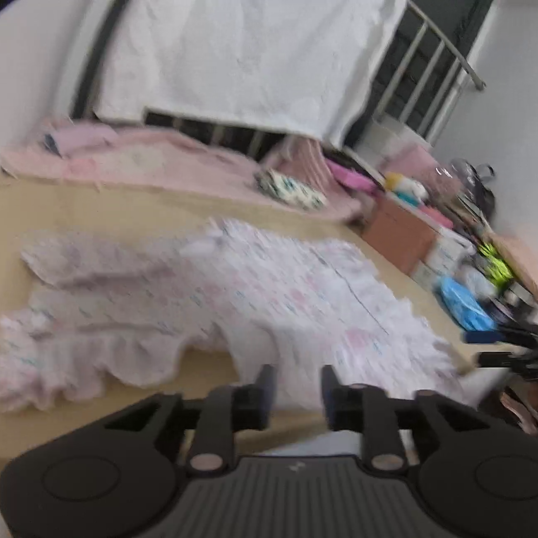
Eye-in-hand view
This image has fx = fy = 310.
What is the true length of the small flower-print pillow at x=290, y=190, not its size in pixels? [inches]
About 7.2 in
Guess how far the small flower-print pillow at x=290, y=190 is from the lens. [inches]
About 26.2 in
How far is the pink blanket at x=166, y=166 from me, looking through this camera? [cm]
About 55.5 cm
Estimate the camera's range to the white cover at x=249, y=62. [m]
About 0.615 m
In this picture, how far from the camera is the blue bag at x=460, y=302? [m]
About 0.583 m
